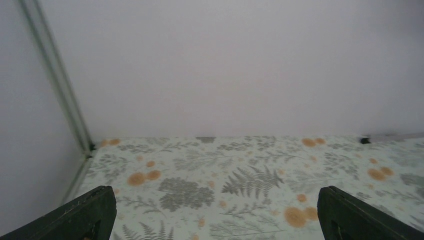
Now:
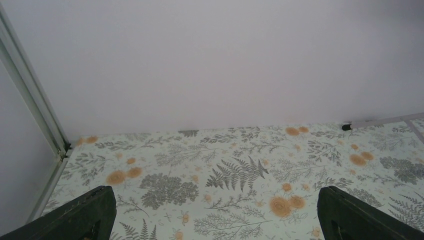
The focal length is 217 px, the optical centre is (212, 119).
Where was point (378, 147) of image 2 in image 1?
[399, 163]
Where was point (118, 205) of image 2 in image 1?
[138, 206]
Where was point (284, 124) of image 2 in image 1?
[300, 135]
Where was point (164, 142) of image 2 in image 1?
[182, 147]
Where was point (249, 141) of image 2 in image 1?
[265, 150]
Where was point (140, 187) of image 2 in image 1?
[158, 189]
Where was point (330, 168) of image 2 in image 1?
[347, 182]
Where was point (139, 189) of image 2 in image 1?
[157, 191]
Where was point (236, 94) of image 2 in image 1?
[254, 103]
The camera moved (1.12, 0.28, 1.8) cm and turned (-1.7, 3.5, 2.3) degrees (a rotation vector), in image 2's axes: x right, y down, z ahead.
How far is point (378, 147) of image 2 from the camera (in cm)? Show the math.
Match in image 1: (399, 163)
Lens distortion: small
With the camera's turn undone = (399, 163) rotated by (1.7, -3.5, -2.3) degrees = (378, 148)
Parallax in y = 148 - 147 = 1 px, too small to triangulate
Estimated depth ~ 61.2 cm
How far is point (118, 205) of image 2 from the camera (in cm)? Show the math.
Match in image 1: (138, 206)
Lens distortion: small
With the camera's turn undone = (138, 206) rotated by (1.7, -3.5, -2.3) degrees = (127, 204)
Parallax in x = 127 - 118 = 9 px, too small to triangulate
Estimated depth ~ 43.4 cm
